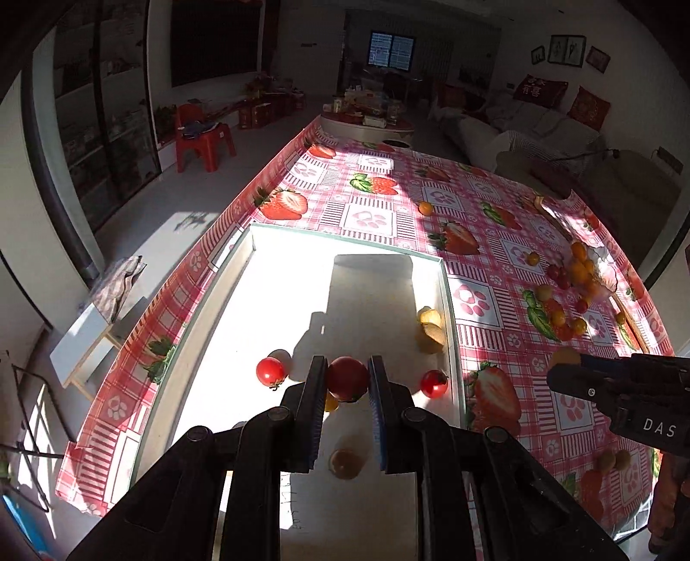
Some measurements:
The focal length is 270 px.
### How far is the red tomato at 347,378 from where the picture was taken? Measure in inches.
4.4 in.

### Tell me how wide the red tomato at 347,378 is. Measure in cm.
2.0 cm.

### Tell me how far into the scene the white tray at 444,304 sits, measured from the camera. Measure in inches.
9.3 in.

